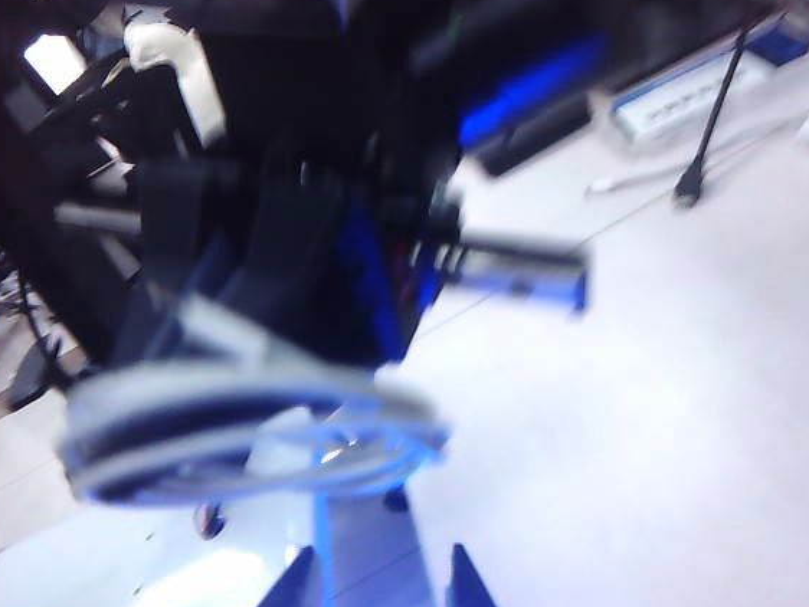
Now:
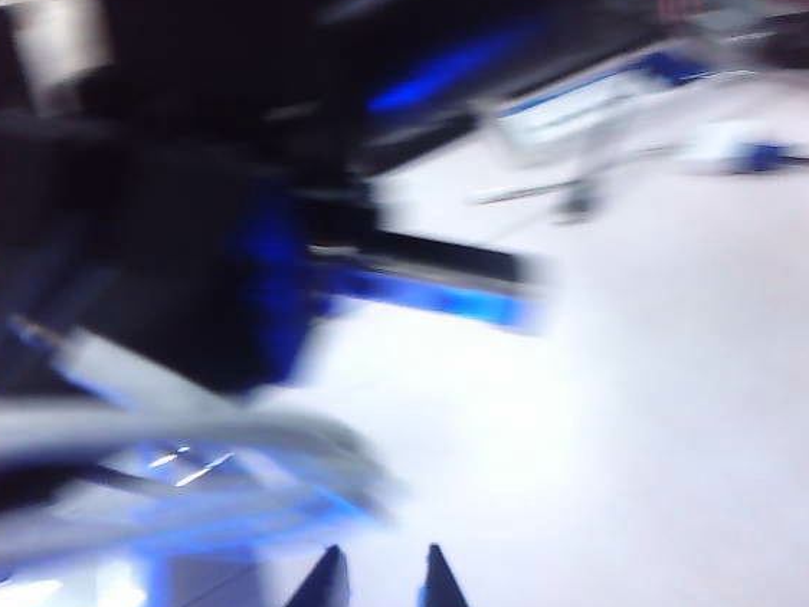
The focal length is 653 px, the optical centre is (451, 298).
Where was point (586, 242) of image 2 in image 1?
[698, 224]
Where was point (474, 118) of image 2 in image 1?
[588, 110]
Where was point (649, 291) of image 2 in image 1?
[764, 267]
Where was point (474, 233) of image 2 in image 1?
[587, 224]
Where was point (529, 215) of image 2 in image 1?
[642, 202]
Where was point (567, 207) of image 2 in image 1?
[680, 192]
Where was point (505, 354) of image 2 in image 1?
[621, 335]
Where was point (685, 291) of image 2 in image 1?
[801, 265]
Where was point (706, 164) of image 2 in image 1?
out of view
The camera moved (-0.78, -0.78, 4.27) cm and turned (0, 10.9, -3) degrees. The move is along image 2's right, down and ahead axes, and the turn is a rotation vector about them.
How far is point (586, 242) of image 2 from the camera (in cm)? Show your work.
In image 1: (698, 224)
Lens distortion: small
With the camera's turn undone = (698, 224) rotated by (0, -10.9, 3) degrees = (567, 237)
Parallax in x = 567 - 586 = -19 px
Pixels from centre = 567 - 451 = 116 px
Depth = (focal length · move right - pixels from centre · move ahead) / parallax = (653 · (-0.78) - 116 · 4.27) / (-19) = (-509.34 - 495.32) / (-19) = -1004.66 / (-19) = 52.9 cm
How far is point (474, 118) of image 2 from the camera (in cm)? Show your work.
In image 1: (588, 110)
Lens distortion: small
With the camera's turn undone = (588, 110) rotated by (0, -10.9, 3) degrees = (471, 118)
Parallax in x = 471 - 474 = -3 px, too small to triangulate
Estimated depth ≈ 71.2 cm
